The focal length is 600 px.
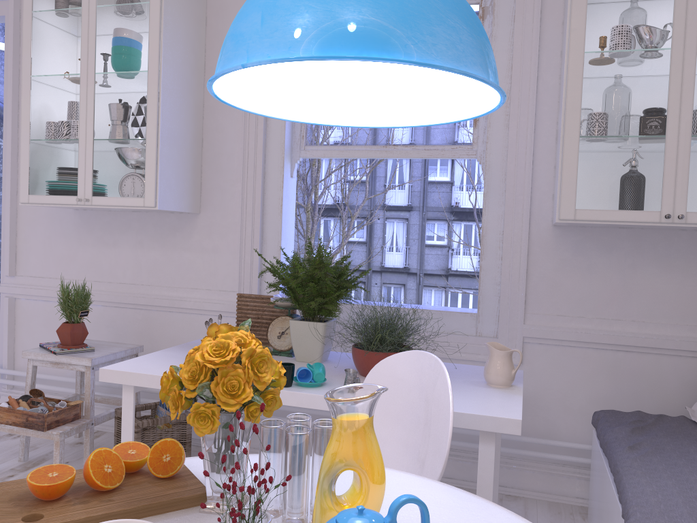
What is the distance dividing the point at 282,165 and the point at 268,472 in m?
2.28

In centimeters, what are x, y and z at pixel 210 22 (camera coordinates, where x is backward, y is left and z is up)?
(-319, 73, 127)

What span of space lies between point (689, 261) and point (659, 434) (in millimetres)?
828

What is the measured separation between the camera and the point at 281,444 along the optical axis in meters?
1.05

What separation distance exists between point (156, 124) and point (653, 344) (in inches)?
96.5

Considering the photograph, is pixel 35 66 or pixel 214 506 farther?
pixel 35 66

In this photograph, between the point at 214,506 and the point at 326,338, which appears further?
the point at 326,338

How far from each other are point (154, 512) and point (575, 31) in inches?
86.0

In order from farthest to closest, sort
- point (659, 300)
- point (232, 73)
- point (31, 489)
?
point (659, 300), point (232, 73), point (31, 489)

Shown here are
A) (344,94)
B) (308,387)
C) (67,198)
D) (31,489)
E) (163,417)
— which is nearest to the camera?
(31,489)

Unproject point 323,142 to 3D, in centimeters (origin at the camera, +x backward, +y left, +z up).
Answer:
(-319, 13, 63)

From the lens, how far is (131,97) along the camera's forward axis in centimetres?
289

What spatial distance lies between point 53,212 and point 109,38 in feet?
3.77

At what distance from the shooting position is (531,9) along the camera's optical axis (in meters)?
2.73

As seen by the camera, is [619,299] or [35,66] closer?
[619,299]

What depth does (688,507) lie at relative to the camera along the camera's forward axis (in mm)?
1555

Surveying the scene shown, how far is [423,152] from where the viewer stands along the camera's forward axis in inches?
119

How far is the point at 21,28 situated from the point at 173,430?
8.29 ft

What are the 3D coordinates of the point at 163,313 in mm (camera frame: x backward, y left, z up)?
(-3329, 1023, -287)

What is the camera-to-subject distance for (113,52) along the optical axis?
291 cm

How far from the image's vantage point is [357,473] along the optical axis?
997mm

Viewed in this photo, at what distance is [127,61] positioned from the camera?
2887 mm

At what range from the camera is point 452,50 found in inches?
37.5
